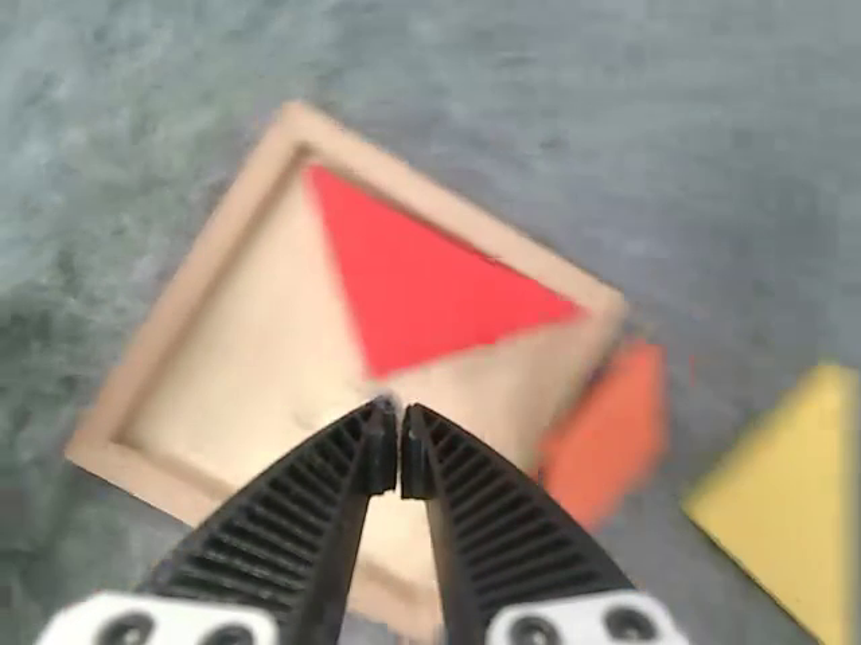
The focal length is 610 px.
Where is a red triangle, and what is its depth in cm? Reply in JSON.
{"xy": [416, 289], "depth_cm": 18.6}
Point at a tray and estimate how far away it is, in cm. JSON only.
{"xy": [203, 269], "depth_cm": 18.4}
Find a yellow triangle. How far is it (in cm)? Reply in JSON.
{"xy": [787, 496], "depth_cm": 19.8}
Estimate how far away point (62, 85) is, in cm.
19.2
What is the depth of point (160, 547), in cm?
18.5
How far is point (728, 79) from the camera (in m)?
0.205
